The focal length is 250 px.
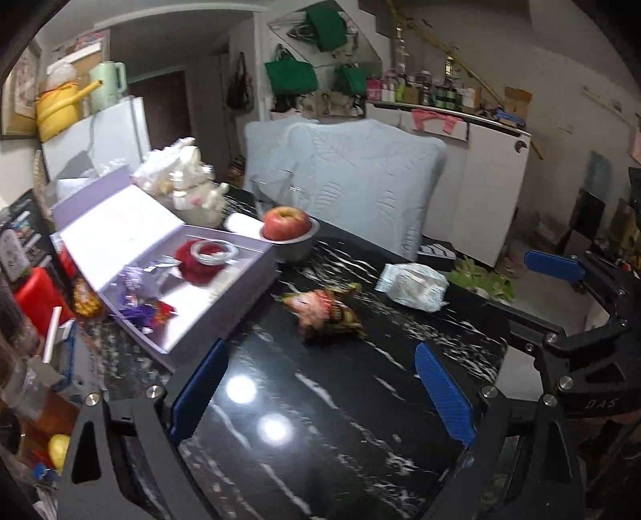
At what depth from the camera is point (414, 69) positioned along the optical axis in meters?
1.30

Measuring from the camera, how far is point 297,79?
5.059ft

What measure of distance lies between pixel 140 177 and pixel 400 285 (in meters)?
0.59

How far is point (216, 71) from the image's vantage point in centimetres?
215.8

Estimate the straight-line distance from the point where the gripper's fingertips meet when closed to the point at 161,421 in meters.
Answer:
0.09

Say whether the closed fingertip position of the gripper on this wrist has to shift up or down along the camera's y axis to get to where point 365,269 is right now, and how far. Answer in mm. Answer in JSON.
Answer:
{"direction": "up", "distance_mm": 36}

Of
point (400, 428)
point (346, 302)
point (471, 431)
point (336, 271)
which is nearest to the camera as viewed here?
point (471, 431)

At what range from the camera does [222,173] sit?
10.350ft

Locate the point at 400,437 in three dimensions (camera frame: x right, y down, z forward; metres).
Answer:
(0.077, 0.160, 0.187)

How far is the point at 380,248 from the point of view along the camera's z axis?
43.7cm

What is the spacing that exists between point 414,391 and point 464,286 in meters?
1.36

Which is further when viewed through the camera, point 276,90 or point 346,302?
point 276,90

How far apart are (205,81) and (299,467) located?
3.85 meters

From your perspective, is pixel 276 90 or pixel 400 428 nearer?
pixel 400 428

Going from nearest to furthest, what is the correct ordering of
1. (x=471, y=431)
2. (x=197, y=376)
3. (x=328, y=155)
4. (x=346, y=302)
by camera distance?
(x=471, y=431) → (x=197, y=376) → (x=346, y=302) → (x=328, y=155)

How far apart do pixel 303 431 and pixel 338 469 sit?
0.169ft

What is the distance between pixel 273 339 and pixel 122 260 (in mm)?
305

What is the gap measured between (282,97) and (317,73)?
548mm

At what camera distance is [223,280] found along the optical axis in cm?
34.4

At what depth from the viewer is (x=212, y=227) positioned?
49.2 cm

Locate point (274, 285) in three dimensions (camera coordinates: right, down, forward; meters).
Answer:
(-0.069, 0.022, 0.368)

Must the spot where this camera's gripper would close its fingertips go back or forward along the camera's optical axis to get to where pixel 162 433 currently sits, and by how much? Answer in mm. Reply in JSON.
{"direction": "back", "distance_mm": 83}

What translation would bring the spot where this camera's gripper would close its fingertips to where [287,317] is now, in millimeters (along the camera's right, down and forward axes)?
(-42, 27, 186)

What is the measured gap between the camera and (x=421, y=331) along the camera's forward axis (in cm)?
28.8

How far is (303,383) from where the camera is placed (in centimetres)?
24.3

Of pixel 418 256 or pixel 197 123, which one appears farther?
pixel 197 123

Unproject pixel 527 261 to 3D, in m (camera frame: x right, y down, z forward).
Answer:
(0.174, -0.008, 0.151)
